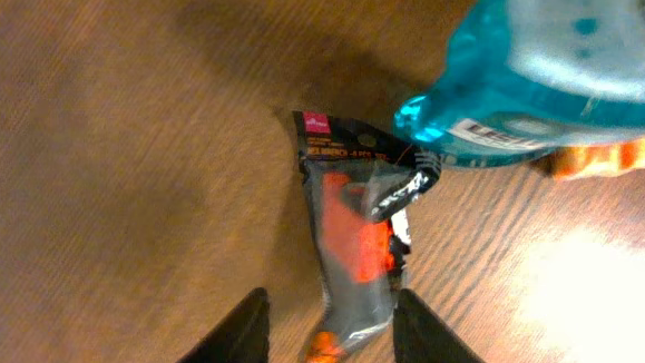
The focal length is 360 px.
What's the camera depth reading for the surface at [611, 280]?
Close to 19 centimeters.
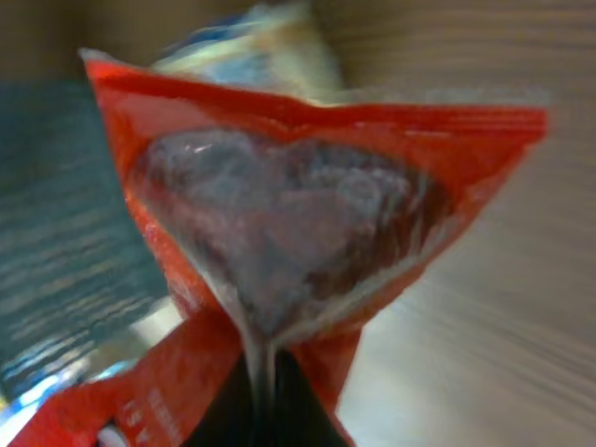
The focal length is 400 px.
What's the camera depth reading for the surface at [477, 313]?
Close to 25 centimeters.
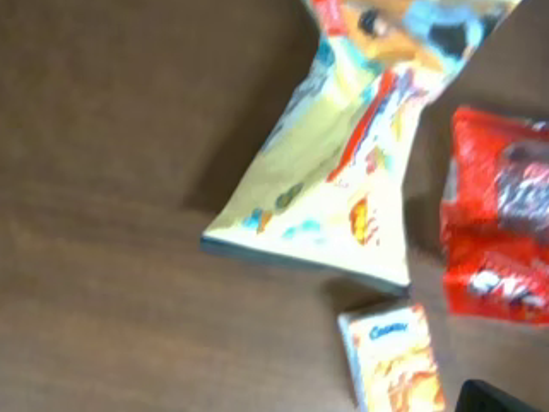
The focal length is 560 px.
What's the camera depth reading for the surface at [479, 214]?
Close to 39 centimeters.
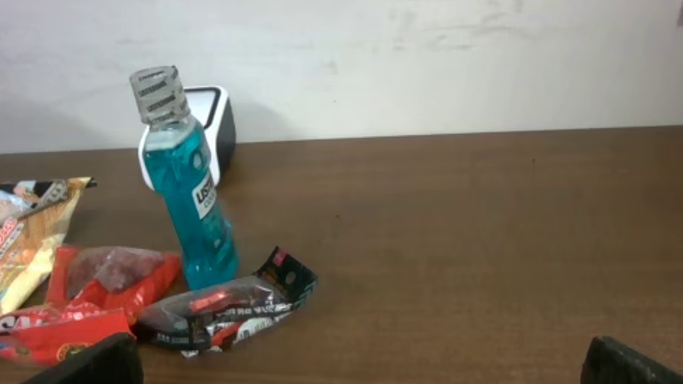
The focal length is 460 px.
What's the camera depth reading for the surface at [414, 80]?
Close to 58 centimeters.
